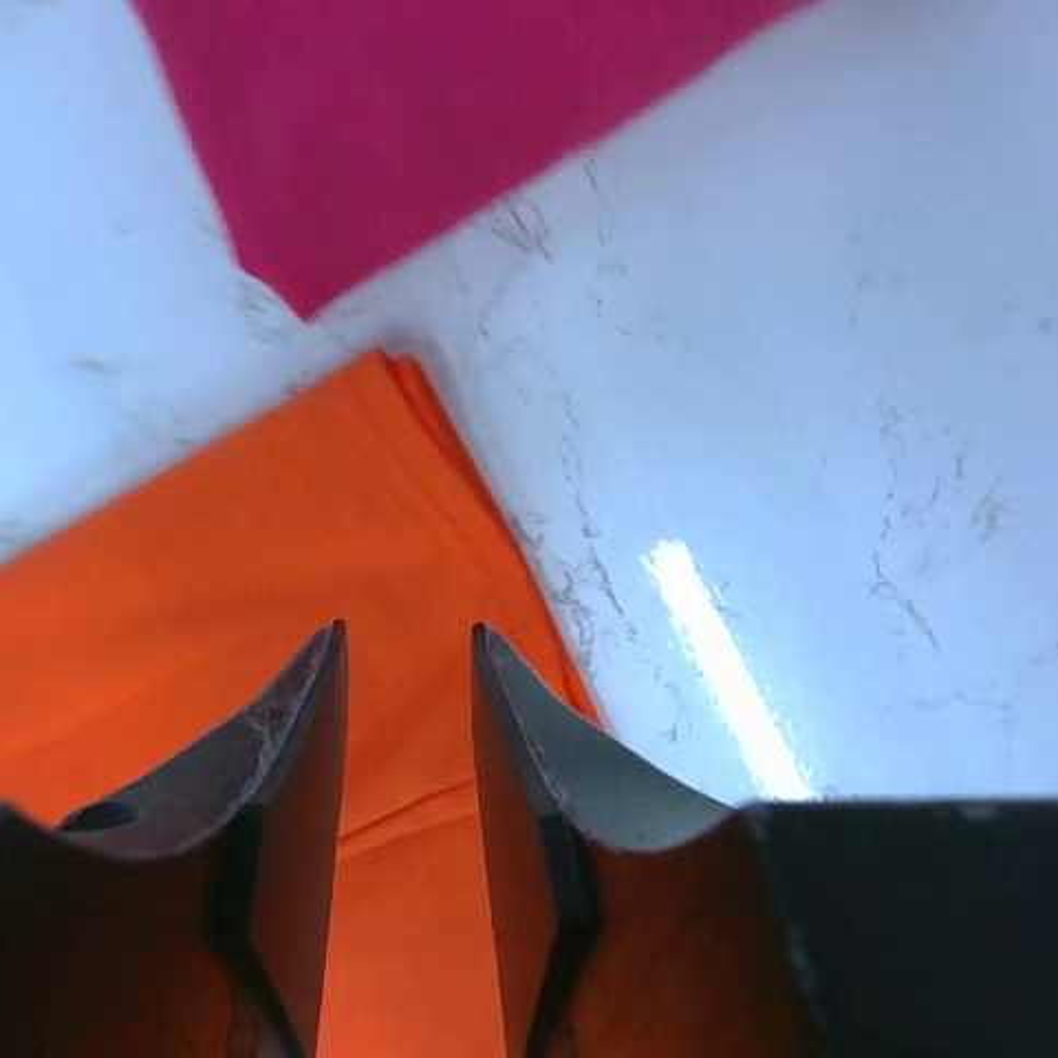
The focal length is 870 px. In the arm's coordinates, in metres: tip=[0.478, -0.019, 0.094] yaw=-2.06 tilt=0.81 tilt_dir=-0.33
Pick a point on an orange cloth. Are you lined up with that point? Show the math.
Orange cloth: pixel (71, 671)
Spot straight below the gripper: (457, 591)
Gap right in the picture ~ -0.111 m
Gap up in the picture ~ -0.025 m
Picture right, in the arm's axes = (cos(yaw), sin(yaw)) = (cos(-2.06), sin(-2.06)) = (-0.470, -0.883)
Picture up, in the arm's axes = (-sin(yaw), cos(yaw)) = (0.883, -0.470)
Move = gap right * picture right + gap up * picture up = -0.111 * (-0.470, -0.883) + (-0.025) * (0.883, -0.470) = (0.030, 0.110) m
Target = tip + move = (0.478, -0.019) + (0.030, 0.110) = (0.508, 0.091) m
Distance to move = sqrt(0.030**2 + 0.110**2) = 0.114 m
Lined up (within 0.02 m)? 0.114 >= 0.02, so no
